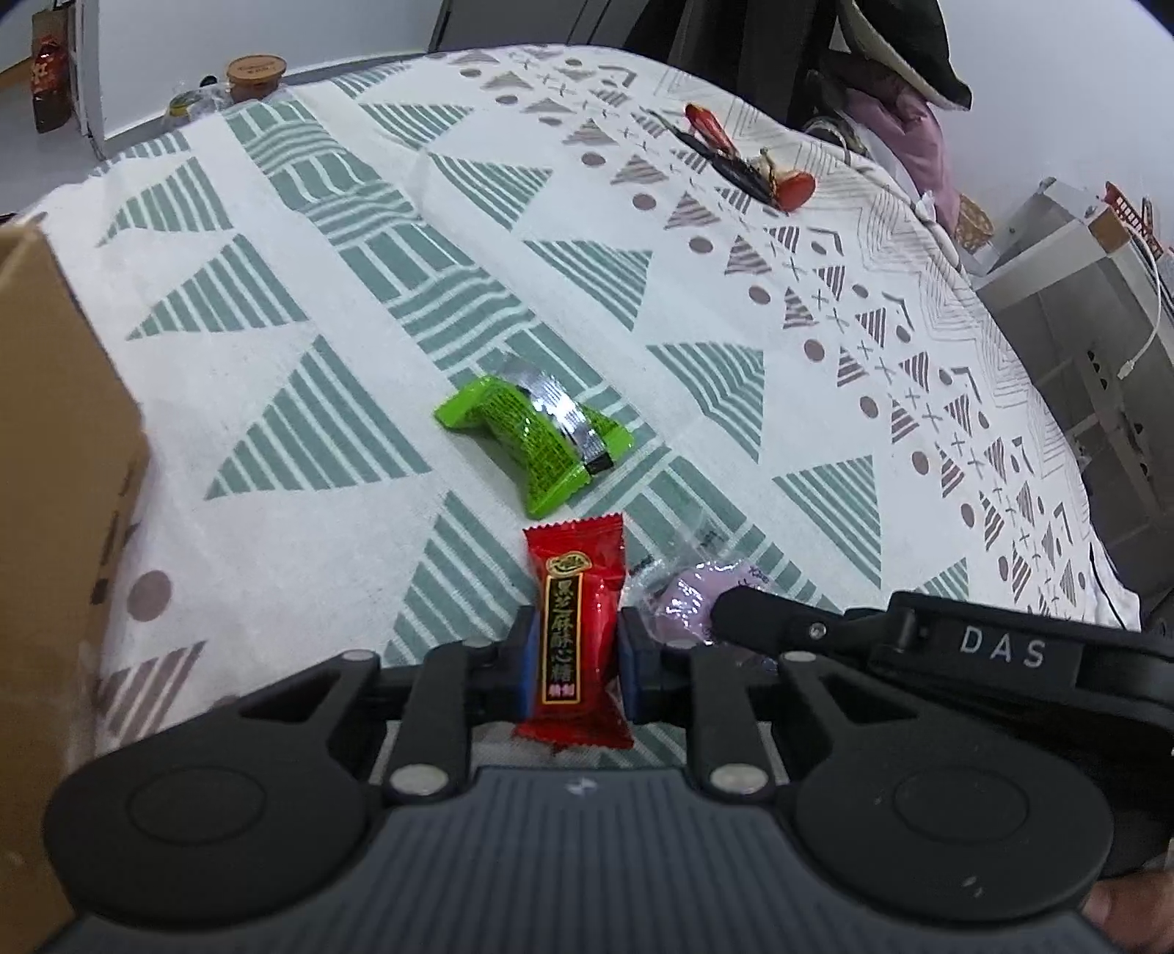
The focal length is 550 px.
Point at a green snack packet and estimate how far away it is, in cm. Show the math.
Position in the image: (564, 442)
Opposite edges: (485, 375), (588, 484)
Size in the image = sqrt((588 - 485)^2 + (484 - 375)^2) = 150 px
True size: about 5.4 cm
Distance = focal length * true size / size in the image = 550 * 5.4 / 150 = 19.8 cm
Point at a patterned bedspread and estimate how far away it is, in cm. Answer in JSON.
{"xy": [295, 273], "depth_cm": 20.2}
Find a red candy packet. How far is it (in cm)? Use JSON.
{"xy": [577, 558], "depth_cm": 15.7}
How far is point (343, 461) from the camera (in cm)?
17.4
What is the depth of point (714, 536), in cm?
21.0
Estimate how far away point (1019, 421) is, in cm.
38.9
